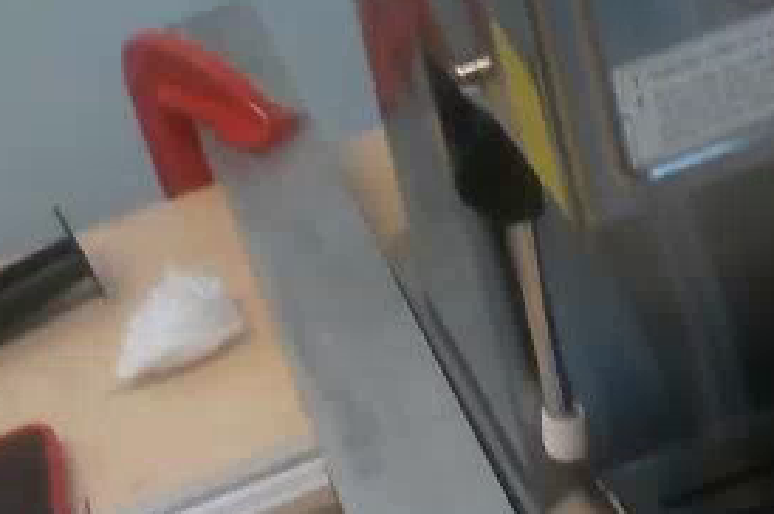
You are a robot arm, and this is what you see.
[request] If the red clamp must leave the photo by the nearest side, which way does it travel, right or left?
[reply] left
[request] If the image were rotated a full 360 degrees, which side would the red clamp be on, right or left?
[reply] left
